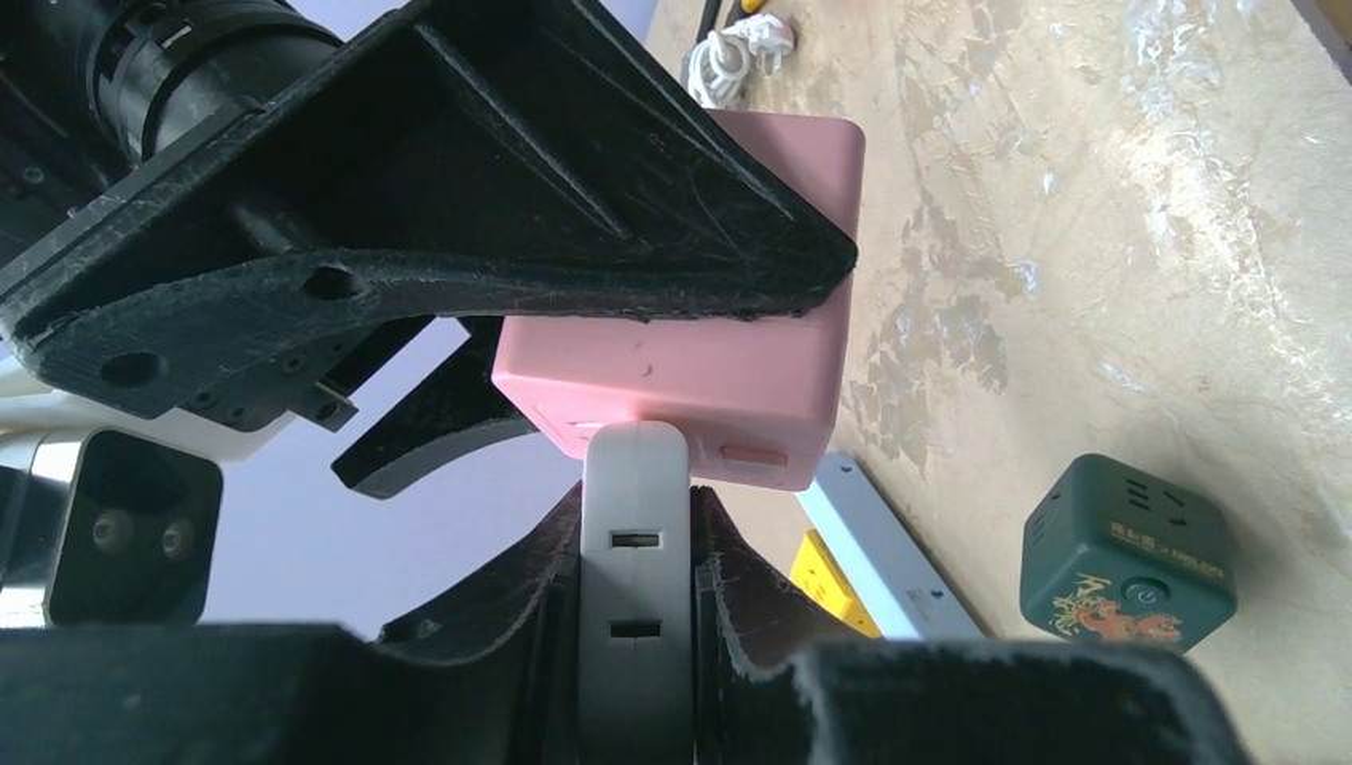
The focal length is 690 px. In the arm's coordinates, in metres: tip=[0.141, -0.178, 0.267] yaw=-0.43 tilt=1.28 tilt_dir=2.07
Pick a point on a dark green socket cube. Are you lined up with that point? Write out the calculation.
Dark green socket cube: at (1129, 577)
Going straight down, the gripper lands at: (1340, 405)
Offset right in the image ≈ -0.019 m
Offset up in the image ≈ -0.064 m
Image right, in the arm's axes = (cos(yaw), sin(yaw)) = (cos(-0.43), sin(-0.43)) = (0.909, -0.417)
Image up, in the arm's axes = (-sin(yaw), cos(yaw)) = (0.417, 0.909)
Move = offset right · image right + offset up · image up = -0.019 · (0.909, -0.417) + (-0.064) · (0.417, 0.909) = (-0.044, -0.050) m
Goal = tip + move = (0.141, -0.178) + (-0.044, -0.050) = (0.097, -0.228) m
Distance to move = √((-0.044)² + (-0.050)²) = 0.067 m
Lined up (within 0.02 m)? 0.067 ≥ 0.02, so no
